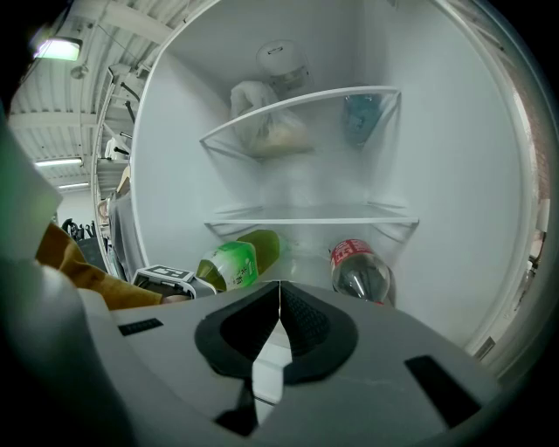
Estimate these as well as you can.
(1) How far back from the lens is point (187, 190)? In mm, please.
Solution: approximately 247 millimeters
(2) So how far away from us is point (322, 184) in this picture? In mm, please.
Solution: approximately 441 millimeters
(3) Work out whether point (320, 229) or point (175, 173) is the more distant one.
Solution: point (320, 229)
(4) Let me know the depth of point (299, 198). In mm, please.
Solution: approximately 484 millimeters
